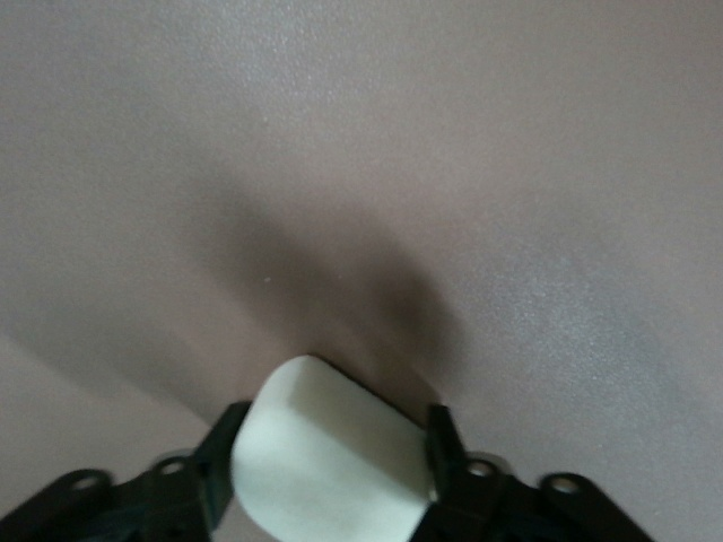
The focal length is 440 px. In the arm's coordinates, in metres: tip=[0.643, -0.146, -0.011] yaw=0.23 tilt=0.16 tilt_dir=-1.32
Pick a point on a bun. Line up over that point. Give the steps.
Bun: pixel (333, 457)
Going straight down, the gripper lands at: (337, 441)
Offset right in the image ≈ 0.003 m
Offset up in the image ≈ 0.028 m (measured in the arm's xy plane; from this camera angle, the point appears below the landing spot)
Image right, in the arm's axes = (cos(yaw), sin(yaw)) = (cos(0.23), sin(0.23)) = (0.974, 0.228)
Image up, in the arm's axes = (-sin(yaw), cos(yaw)) = (-0.228, 0.974)
Move = offset right × image right + offset up × image up = 0.003 × (0.974, 0.228) + 0.028 × (-0.228, 0.974) = (-0.003, 0.028) m
Goal = tip + move = (0.643, -0.146) + (-0.003, 0.028) = (0.640, -0.118) m
Distance to move = √((-0.003)² + 0.028²) = 0.028 m
Lined up already (within 0.02 m)? 0.028 ≥ 0.02, so no
